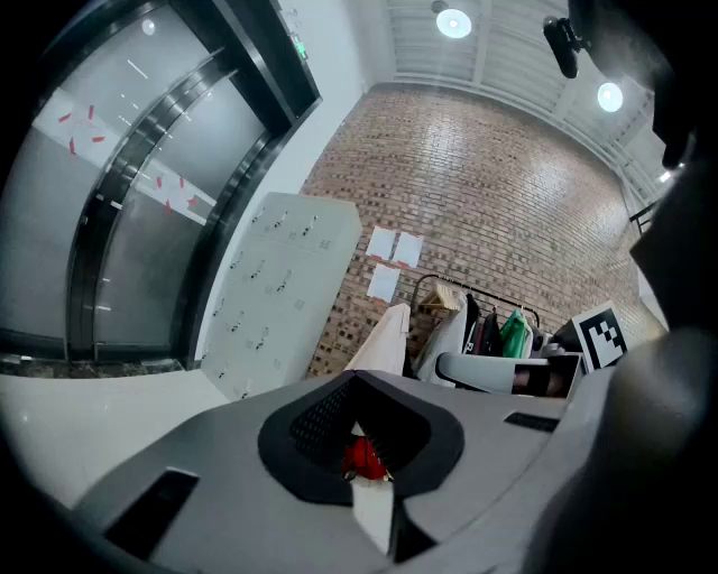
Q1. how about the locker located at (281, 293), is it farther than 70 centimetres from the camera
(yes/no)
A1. yes

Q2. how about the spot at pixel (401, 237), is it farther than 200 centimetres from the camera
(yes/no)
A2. no

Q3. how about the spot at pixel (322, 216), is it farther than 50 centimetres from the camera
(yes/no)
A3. yes

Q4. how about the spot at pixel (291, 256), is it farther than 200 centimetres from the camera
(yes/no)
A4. no

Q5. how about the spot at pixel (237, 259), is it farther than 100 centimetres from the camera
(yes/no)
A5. yes

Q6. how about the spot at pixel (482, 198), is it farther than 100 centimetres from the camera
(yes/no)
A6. yes

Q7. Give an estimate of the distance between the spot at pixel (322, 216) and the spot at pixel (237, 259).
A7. Looks like 85 centimetres.

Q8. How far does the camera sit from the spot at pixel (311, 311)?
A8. Roughly 114 centimetres from the viewpoint.

